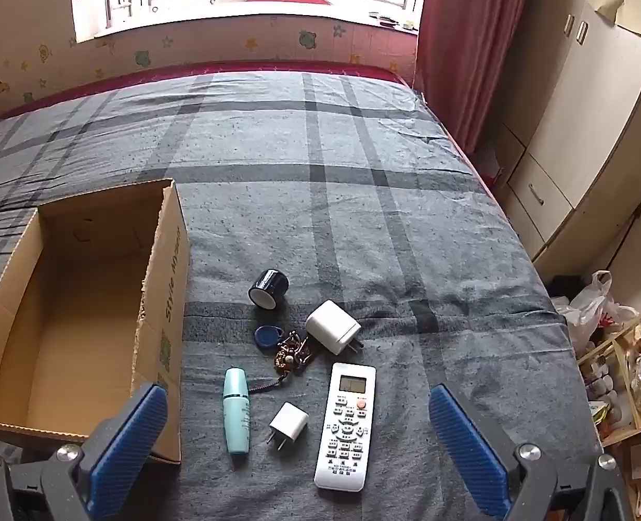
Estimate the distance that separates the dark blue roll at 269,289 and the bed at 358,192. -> My estimate is 268 millimetres.
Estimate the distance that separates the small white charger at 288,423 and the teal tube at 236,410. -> My estimate is 51 millimetres.
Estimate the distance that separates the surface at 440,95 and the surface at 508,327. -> My estimate is 1089 millimetres.
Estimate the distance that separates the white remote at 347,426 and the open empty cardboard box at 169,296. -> My estimate is 217 millimetres.
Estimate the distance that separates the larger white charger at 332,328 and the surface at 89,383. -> My estimate is 290 millimetres.
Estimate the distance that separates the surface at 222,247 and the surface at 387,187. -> My estimate is 309 millimetres.
